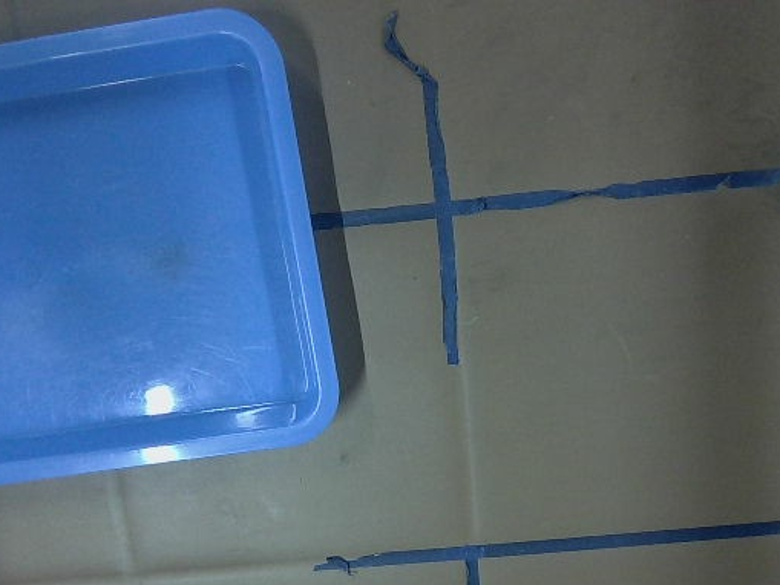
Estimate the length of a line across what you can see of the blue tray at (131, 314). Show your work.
Actual size ≈ 26.1 cm
Edges: (81, 31), (137, 464)
Size in the image = sqrt((137 - 81)^2 + (464 - 31)^2) = 437 px
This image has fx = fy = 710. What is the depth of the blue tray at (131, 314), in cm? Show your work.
Depth = focal length * actual size / size in the image = 710 * 26.1 / 437 = 42.4 cm
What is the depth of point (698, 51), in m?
0.433
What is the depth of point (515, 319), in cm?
46.9
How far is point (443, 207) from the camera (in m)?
0.454
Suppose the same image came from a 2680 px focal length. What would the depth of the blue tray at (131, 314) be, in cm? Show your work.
Depth = focal length * actual size / size in the image = 2680 * 26.1 / 437 = 160.1 cm
